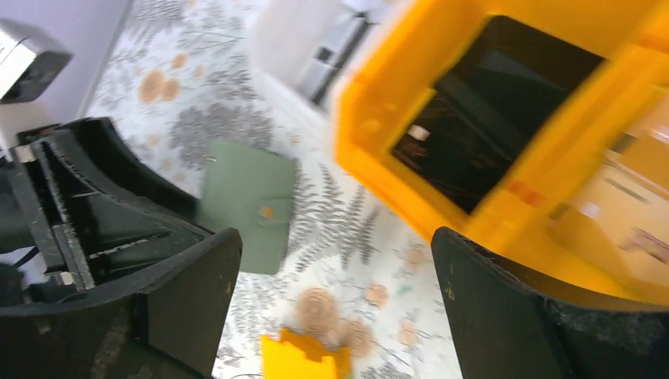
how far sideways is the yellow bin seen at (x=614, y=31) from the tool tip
0.162 m right

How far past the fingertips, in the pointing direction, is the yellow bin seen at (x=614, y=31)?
about 0.117 m

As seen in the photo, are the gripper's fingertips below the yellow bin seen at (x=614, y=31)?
yes

